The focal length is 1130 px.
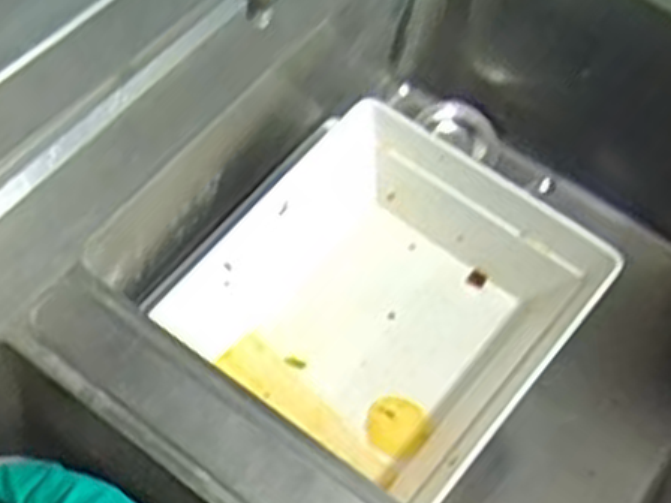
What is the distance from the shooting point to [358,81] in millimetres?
1167

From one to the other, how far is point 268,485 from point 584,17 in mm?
605

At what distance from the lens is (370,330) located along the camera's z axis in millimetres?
965

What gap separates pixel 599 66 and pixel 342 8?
0.26 metres

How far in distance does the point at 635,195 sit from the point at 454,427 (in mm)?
425

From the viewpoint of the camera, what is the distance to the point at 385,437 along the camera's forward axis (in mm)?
923

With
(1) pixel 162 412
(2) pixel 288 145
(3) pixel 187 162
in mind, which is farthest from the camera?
(2) pixel 288 145

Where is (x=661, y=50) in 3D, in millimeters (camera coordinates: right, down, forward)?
(295, -184, 1046)

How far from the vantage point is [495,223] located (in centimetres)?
96.2

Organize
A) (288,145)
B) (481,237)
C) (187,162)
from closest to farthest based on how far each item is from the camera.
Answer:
(187,162) < (481,237) < (288,145)

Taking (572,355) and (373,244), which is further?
(572,355)

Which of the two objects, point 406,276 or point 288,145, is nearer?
point 406,276

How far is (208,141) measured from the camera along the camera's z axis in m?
0.91

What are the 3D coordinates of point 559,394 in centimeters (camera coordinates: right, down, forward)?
(20.7, 13.2, 107.9)

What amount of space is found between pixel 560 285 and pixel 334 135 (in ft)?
0.80

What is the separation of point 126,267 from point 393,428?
0.26m

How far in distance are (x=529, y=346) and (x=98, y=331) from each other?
38.2cm

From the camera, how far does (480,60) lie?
1230mm

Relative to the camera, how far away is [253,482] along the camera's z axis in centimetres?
67.5

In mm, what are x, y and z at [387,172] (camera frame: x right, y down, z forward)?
(46, -71, 1018)

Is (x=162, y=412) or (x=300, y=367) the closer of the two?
(x=162, y=412)

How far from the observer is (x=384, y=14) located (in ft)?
3.70

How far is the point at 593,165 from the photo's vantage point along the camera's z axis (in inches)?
48.54
